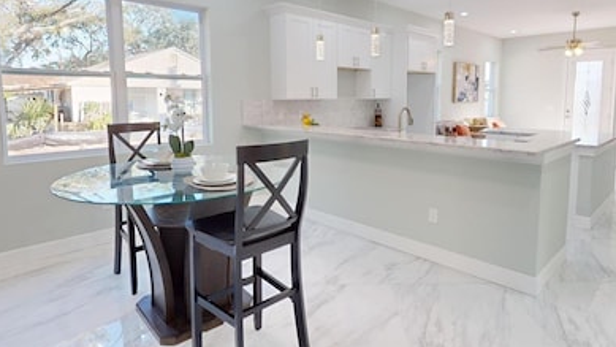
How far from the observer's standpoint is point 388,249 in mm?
3356

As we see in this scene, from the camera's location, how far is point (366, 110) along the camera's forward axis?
591 cm

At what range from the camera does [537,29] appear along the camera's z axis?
7601 millimetres

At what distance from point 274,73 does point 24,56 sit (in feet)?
7.37

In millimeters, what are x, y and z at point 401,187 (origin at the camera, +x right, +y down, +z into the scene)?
(778, 107, 3230)

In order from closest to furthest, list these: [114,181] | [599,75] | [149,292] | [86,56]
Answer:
[114,181]
[149,292]
[86,56]
[599,75]

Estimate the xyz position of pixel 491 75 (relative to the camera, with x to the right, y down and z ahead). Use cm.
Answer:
(437, -233, 890)

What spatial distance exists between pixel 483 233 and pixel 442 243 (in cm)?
35

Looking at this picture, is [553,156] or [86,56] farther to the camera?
[86,56]

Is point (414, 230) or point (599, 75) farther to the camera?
point (599, 75)

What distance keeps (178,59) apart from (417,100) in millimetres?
4080

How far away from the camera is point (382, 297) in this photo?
8.63 ft

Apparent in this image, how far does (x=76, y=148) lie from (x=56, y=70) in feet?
2.12

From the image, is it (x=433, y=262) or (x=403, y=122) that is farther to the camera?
(x=403, y=122)

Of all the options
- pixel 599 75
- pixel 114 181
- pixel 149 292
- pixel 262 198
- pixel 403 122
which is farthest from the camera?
pixel 599 75

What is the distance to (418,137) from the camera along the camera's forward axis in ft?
10.1

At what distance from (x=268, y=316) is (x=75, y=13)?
2845 millimetres

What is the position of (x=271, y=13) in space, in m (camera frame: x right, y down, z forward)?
(-0.39, -1.80, 4.34)

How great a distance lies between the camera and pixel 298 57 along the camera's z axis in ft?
14.5

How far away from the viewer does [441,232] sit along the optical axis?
3.02 m

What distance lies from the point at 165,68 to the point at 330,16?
2024mm

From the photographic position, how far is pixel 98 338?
7.60ft

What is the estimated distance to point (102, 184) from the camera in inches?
85.5
